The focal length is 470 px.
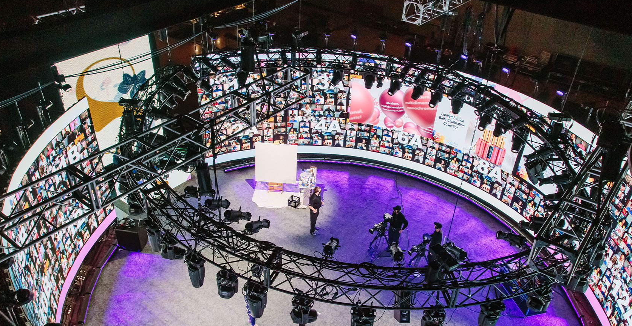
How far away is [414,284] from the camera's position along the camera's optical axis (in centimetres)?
801

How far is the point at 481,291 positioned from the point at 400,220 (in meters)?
2.48

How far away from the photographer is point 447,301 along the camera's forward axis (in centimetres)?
836

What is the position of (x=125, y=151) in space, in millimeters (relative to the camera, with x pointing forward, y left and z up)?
(8413, 3423, 207)

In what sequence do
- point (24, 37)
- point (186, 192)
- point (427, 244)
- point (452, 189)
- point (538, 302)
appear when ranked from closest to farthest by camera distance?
point (24, 37) → point (538, 302) → point (186, 192) → point (427, 244) → point (452, 189)

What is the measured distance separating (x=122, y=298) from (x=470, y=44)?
11129 millimetres

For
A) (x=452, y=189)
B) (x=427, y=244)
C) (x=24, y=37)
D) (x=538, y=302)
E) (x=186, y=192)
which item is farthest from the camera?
(x=452, y=189)

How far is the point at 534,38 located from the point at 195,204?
1044 cm

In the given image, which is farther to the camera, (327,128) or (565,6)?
(327,128)

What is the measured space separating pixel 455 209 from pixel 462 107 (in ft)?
9.10

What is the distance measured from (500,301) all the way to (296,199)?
6.65 meters

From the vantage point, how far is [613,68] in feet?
37.2

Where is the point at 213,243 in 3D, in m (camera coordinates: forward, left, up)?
(7.93, 1.74, -1.37)

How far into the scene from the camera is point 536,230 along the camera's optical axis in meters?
9.13

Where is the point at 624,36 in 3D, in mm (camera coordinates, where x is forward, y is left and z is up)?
(11396, -7371, 3023)

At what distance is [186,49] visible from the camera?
12.8m

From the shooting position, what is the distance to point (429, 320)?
8.72 metres

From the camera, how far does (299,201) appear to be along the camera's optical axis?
45.0 ft

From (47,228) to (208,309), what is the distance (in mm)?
3740

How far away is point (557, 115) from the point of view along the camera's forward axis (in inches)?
368

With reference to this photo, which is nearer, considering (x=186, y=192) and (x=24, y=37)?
(x=24, y=37)

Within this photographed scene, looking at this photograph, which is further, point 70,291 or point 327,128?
point 327,128

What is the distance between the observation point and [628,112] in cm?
715
